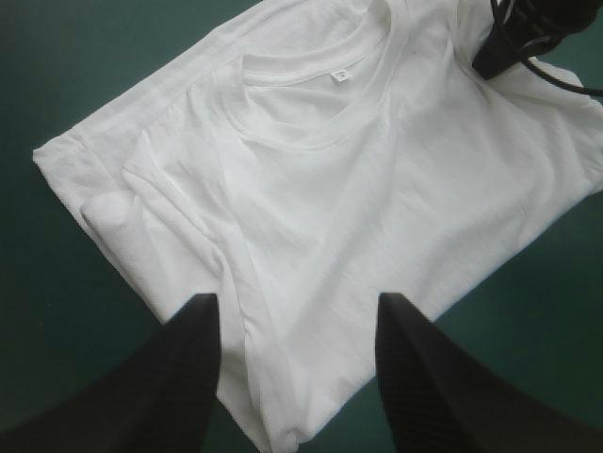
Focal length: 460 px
**Question:** how far away is the collar @ 311,143 from pixel 429,40
**Answer:** approx 15.8 cm

**Question:** What is the depth value of the collar @ 311,143?
**Answer:** 39.3 cm or so.

**Question:** Compared with pixel 237,343, is the small label @ 338,77 farther from the camera?
**Answer:** Yes

**Question:** Is the T-shirt @ 396,189 at less than 98 cm from the camera?
**Answer:** Yes

**Question:** what's the real distance the T-shirt @ 396,189 to the small label @ 338,77
**Answer:** 11.1 cm or so.

**Question:** the camera and pixel 487,125 less than 27 cm apart?
**Answer:** No

